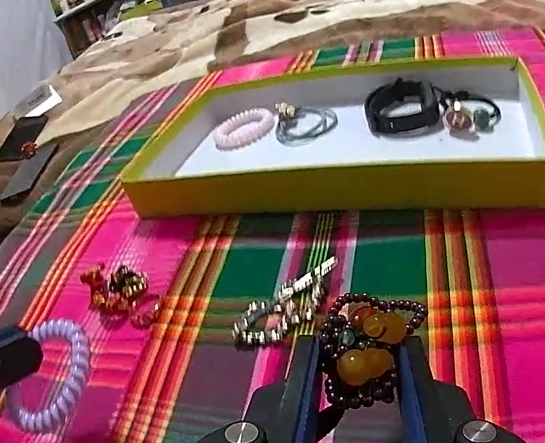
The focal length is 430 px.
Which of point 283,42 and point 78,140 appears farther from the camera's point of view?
point 283,42

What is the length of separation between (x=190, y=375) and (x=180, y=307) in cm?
4.7

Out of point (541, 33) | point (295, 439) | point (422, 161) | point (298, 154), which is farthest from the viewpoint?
point (541, 33)

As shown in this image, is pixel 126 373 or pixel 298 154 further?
pixel 298 154

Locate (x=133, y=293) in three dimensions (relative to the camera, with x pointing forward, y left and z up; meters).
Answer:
(0.248, 0.084, -0.041)

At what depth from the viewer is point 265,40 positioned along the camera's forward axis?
2.674ft

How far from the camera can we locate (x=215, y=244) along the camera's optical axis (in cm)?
26.4

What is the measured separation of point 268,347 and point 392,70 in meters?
0.246

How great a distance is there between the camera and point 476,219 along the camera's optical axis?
8.31 inches

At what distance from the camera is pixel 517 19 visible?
1.894ft

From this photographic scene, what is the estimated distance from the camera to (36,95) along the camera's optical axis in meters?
0.919

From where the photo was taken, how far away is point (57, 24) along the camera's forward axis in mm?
2191

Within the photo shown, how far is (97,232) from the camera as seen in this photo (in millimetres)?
325

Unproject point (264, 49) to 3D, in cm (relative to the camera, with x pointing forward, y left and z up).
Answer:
(75.9, 2.5, 31.6)

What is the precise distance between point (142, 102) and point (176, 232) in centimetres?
33.8

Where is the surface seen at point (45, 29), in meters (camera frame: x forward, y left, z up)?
(2.098, 1.371, 1.100)

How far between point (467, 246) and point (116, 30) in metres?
1.644

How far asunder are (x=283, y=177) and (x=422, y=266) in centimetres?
9.2

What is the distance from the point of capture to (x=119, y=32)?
56.23 inches

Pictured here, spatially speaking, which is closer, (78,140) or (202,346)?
(202,346)

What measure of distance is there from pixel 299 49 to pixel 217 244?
0.550 metres

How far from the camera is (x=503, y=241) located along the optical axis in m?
0.193

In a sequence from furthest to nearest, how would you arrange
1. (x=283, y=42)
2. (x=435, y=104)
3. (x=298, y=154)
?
1. (x=283, y=42)
2. (x=298, y=154)
3. (x=435, y=104)
